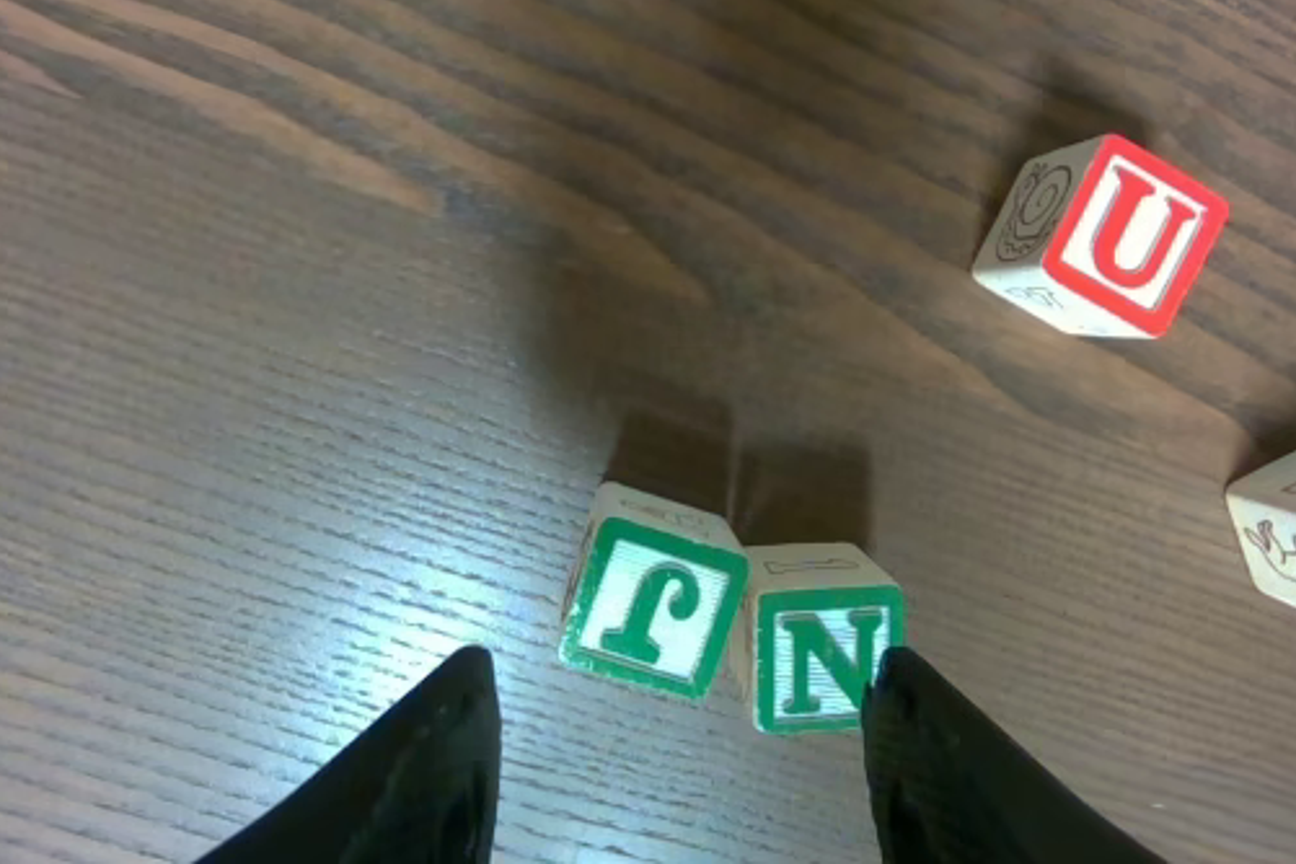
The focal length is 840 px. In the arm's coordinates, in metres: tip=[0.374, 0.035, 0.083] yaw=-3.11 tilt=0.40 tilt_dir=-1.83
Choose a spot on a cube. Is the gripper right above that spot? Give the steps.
Cube: pixel (655, 591)
Going straight down, the gripper lands at: (629, 557)
Offset right in the picture ≈ 0.005 m
Offset up in the picture ≈ -0.007 m
Picture right, in the arm's axes = (cos(yaw), sin(yaw)) = (cos(-3.11), sin(-3.11)) = (-1.000, -0.032)
Picture up, in the arm's axes = (-sin(yaw), cos(yaw)) = (0.032, -1.000)
Move = offset right * picture right + offset up * picture up = 0.005 * (-1.000, -0.032) + (-0.007) * (0.032, -1.000) = (-0.005, 0.007) m
New position = tip + move = (0.374, 0.035) + (-0.005, 0.007) = (0.369, 0.042) m
Length of the move = sqrt((-0.005)^2 + 0.007^2) = 0.009 m
Lined up (within 0.02 m)? 0.009 < 0.02, so yes
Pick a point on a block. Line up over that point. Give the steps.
Block: pixel (1092, 257)
Going straight down, the gripper lands at: (629, 557)
Offset right in the picture ≈ 0.089 m
Offset up in the picture ≈ 0.056 m
Picture right, in the arm's axes = (cos(yaw), sin(yaw)) = (cos(-3.11), sin(-3.11)) = (-1.000, -0.032)
Picture up, in the arm's axes = (-sin(yaw), cos(yaw)) = (0.032, -1.000)
Move = offset right * picture right + offset up * picture up = 0.089 * (-1.000, -0.032) + 0.056 * (0.032, -1.000) = (-0.087, -0.059) m
New position = tip + move = (0.374, 0.035) + (-0.087, -0.059) = (0.287, -0.024) m
Length of the move = sqrt((-0.087)^2 + (-0.059)^2) = 0.105 m
Lined up before the move (within 0.02 m)? 0.105 >= 0.02, so no
